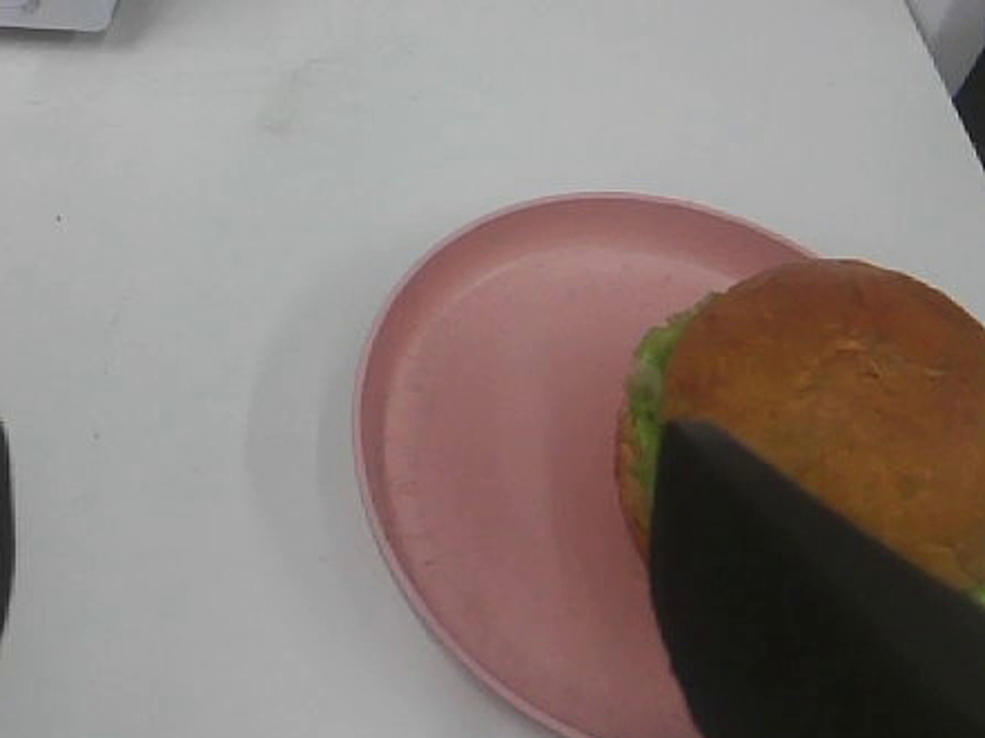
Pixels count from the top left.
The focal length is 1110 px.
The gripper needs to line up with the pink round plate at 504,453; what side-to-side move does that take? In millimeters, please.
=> 63 right
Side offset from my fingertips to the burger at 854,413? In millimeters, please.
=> 129 right
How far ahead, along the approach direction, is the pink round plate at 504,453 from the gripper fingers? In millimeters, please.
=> 230
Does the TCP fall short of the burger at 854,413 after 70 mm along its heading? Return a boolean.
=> true
